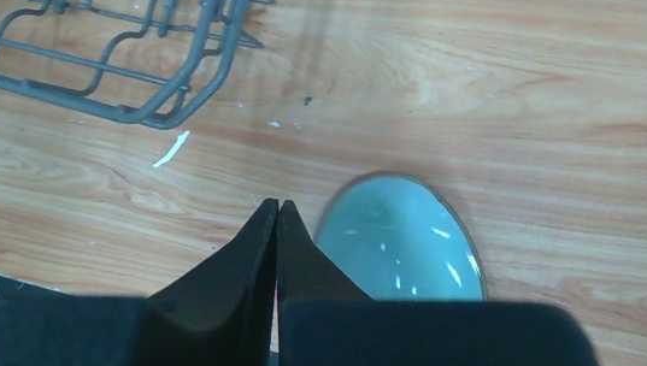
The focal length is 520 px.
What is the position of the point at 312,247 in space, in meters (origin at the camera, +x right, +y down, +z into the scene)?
(-0.002, 0.013, 0.107)

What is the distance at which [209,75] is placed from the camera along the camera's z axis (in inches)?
12.94

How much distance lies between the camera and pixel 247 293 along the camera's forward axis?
0.270 feet

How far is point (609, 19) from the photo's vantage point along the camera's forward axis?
28.2 cm

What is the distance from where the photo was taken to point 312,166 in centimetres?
31.6

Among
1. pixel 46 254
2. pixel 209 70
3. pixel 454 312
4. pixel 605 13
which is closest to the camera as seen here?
pixel 454 312

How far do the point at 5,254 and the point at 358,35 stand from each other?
0.290 metres

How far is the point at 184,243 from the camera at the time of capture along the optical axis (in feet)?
1.094

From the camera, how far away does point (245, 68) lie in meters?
0.323

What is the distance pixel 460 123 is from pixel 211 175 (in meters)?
0.156

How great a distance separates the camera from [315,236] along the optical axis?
314 millimetres

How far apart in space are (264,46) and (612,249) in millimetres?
229

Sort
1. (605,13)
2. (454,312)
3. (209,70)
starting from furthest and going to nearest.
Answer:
(209,70) > (605,13) > (454,312)

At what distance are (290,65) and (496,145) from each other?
0.130 m

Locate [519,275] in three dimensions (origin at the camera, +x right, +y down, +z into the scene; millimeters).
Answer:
(107, 50, 294)

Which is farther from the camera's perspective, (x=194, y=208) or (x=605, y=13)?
(x=194, y=208)

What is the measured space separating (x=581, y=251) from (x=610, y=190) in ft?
0.117

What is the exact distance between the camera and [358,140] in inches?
12.21

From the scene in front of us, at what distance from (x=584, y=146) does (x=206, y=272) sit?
10.07 inches

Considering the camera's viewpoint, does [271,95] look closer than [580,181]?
No

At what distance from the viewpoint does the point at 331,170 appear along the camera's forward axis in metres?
0.314

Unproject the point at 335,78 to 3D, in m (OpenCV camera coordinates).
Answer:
(0.007, -0.064, 0.312)

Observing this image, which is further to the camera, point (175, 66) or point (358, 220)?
point (175, 66)
